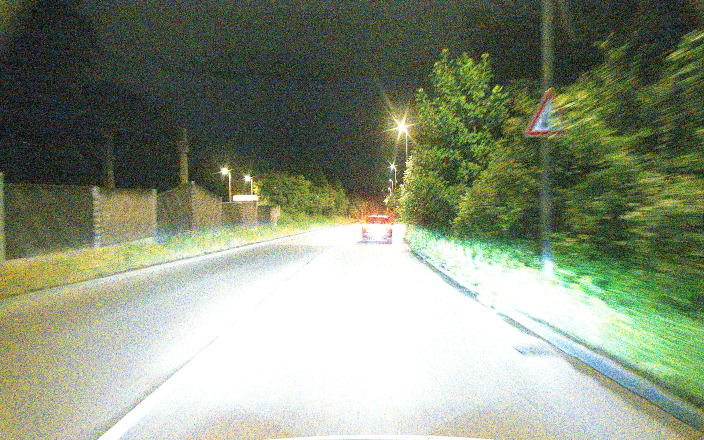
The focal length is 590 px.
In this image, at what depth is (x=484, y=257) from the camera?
14213 mm

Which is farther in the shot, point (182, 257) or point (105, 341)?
point (182, 257)

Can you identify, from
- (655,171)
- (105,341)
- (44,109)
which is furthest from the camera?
(44,109)

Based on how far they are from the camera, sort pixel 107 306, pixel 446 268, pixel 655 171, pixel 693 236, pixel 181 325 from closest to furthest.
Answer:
pixel 693 236 → pixel 655 171 → pixel 181 325 → pixel 107 306 → pixel 446 268

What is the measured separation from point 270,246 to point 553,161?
1942 centimetres

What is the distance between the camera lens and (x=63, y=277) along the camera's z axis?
11956 millimetres

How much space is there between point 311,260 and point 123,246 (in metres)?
6.57

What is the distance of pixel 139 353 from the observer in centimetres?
655

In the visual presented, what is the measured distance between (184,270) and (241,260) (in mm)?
3784

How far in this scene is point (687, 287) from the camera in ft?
19.9

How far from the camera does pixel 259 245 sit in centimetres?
2968

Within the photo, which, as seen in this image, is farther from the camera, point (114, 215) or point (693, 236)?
point (114, 215)

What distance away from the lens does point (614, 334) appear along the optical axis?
244 inches

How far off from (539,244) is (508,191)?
149cm

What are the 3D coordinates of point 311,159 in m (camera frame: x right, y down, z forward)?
(-5.78, -6.87, 74.75)

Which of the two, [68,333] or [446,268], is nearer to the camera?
[68,333]

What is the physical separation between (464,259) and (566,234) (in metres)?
3.40

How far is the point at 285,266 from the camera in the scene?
18152 millimetres

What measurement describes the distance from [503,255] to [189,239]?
1219cm

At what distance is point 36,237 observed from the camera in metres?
12.9

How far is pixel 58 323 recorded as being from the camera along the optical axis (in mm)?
8397

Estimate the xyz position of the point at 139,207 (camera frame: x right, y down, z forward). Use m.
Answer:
(-6.75, -0.26, 18.31)

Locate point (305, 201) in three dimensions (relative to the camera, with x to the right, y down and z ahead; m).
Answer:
(-4.68, -1.32, 53.19)
